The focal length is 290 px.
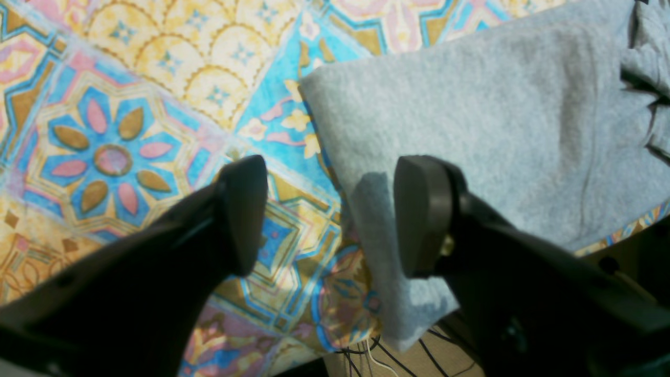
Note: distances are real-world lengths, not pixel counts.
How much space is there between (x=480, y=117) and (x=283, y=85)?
12.7 centimetres

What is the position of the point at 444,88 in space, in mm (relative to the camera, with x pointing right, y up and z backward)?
(65, 64, -176)

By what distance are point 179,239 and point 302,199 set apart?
0.116 m

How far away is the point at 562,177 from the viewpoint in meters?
0.205

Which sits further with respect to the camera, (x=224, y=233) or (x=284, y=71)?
(x=284, y=71)

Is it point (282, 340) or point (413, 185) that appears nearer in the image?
point (413, 185)

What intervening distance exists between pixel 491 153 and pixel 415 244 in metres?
0.129

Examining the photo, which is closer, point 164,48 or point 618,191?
point 164,48

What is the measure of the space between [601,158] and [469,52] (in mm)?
136

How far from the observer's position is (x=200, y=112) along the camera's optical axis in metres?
0.165

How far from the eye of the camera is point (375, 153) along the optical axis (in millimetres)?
163

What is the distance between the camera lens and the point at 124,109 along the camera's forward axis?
156mm

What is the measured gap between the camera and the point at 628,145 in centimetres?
22.3

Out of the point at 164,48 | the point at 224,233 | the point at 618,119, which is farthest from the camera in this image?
the point at 618,119

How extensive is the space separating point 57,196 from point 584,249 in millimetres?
352

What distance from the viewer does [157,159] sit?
0.162m

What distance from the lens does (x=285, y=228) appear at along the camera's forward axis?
18.1 centimetres

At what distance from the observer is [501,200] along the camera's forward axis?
0.193 metres

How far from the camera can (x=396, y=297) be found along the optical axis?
0.551ft

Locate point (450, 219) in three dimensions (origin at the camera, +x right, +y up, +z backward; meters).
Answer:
(0.031, -0.008, -0.081)

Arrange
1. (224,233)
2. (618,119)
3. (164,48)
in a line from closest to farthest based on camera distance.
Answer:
(224,233) < (164,48) < (618,119)

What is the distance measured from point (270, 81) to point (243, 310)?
143 millimetres

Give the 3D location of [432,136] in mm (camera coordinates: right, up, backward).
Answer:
(56, 33, -174)
